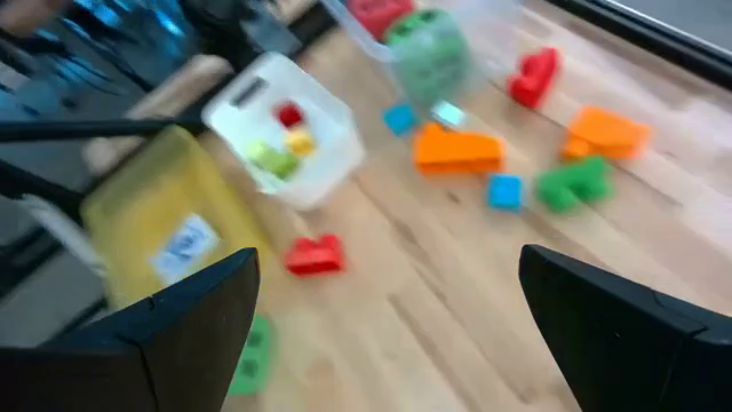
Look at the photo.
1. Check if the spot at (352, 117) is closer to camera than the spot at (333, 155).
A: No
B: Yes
A
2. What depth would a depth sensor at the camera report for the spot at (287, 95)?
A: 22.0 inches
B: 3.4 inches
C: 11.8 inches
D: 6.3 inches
A
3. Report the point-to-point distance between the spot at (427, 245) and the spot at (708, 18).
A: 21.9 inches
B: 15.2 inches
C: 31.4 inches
B
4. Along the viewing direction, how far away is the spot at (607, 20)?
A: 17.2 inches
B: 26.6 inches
A
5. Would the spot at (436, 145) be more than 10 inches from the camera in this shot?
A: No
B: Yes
B
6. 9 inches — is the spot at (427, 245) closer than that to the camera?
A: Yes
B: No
B
